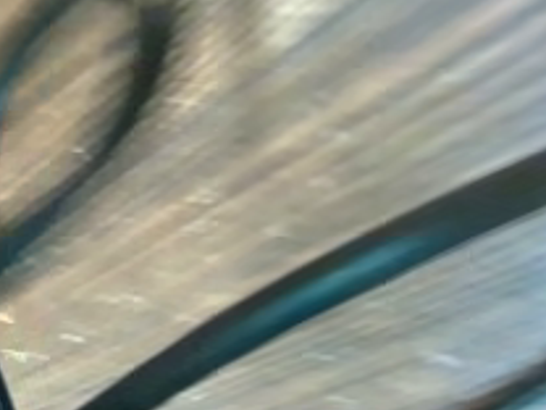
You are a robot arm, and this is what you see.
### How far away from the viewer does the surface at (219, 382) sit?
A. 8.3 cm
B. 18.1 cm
B. 18.1 cm

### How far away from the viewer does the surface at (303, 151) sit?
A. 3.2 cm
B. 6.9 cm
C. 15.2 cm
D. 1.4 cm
C. 15.2 cm

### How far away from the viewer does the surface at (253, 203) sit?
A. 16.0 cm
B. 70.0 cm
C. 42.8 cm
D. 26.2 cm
A. 16.0 cm

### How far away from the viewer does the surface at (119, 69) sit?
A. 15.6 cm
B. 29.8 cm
A. 15.6 cm

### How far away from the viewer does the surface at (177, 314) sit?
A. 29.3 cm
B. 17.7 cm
B. 17.7 cm

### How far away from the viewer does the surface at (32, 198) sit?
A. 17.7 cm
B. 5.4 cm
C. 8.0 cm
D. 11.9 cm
A. 17.7 cm

